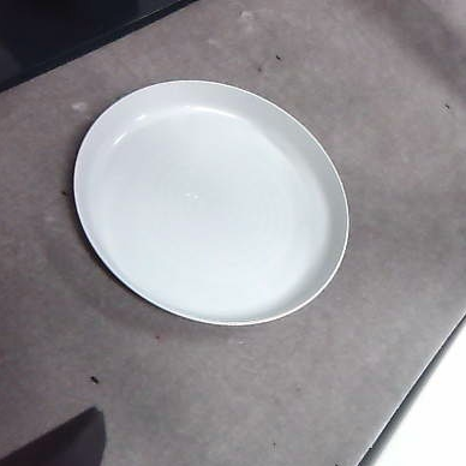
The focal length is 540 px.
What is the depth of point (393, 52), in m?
0.519
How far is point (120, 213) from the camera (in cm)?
35.5
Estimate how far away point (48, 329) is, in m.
0.316
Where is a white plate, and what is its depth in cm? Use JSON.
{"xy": [211, 203], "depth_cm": 38.3}
